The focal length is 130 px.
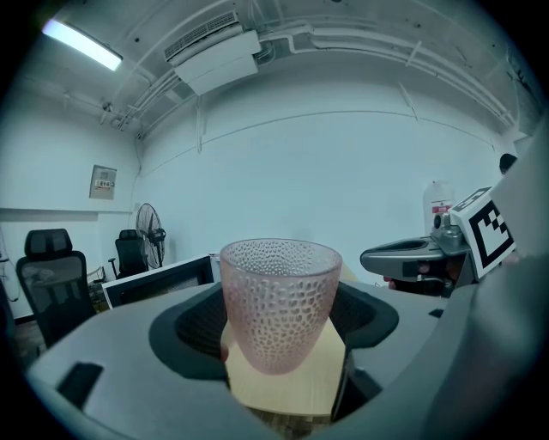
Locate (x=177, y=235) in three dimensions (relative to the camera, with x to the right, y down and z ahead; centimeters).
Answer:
(-124.8, 19.8, 142.9)

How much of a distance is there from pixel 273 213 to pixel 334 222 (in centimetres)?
55.0

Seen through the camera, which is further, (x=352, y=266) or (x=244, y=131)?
(x=244, y=131)

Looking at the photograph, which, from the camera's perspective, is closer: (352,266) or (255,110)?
(352,266)

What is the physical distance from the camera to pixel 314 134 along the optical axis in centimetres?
108.4

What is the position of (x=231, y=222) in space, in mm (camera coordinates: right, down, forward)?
(-442, 25, 1258)

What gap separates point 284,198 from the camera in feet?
3.764

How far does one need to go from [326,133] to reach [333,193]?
0.599 metres

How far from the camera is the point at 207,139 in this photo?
4.405 feet

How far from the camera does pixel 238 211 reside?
4.076ft

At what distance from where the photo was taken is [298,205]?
1.122m

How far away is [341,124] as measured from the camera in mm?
1024

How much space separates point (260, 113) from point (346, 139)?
0.951 m

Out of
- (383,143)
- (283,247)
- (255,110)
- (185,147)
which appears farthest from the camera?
(185,147)

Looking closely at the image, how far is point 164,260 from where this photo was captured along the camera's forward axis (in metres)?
1.509

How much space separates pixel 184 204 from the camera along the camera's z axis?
139.8 cm

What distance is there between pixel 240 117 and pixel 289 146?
73.9 centimetres

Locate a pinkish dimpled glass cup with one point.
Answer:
[280, 302]
